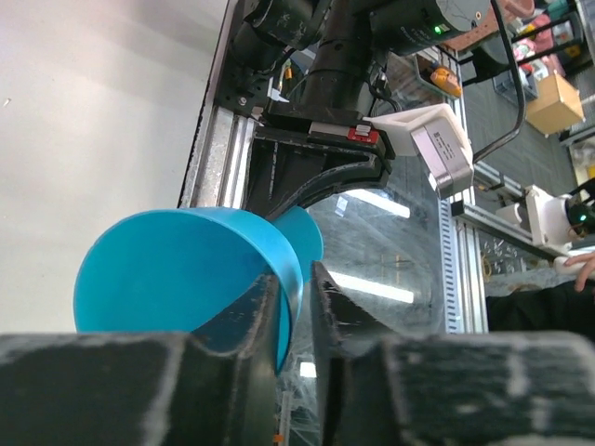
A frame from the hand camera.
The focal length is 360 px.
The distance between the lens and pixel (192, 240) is 17.4 centimetres.
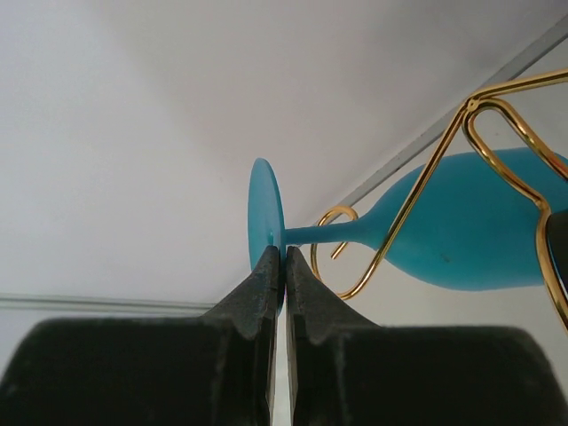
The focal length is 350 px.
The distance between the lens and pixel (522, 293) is 37.1 centimetres.
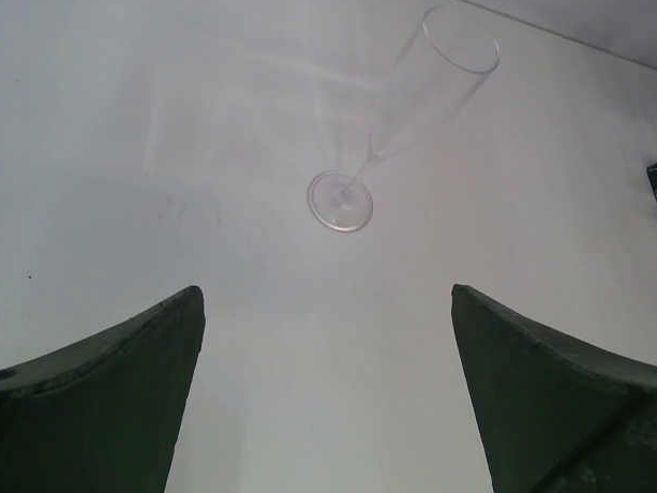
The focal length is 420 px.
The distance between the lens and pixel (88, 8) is 42.2 centimetres.
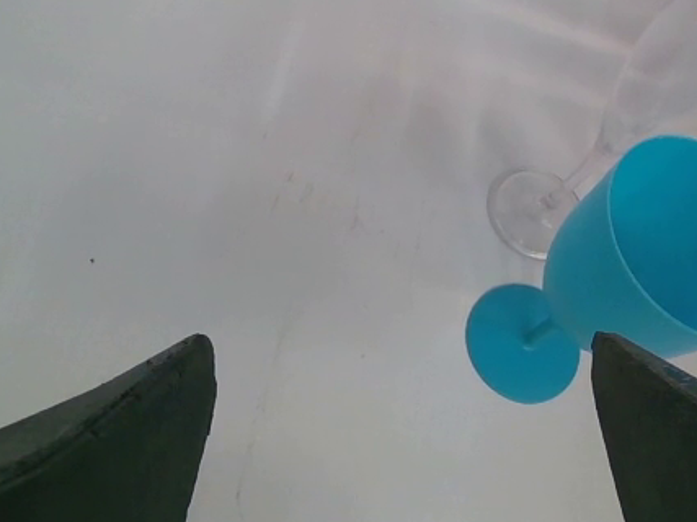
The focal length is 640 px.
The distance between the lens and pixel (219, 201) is 38.0 centimetres.
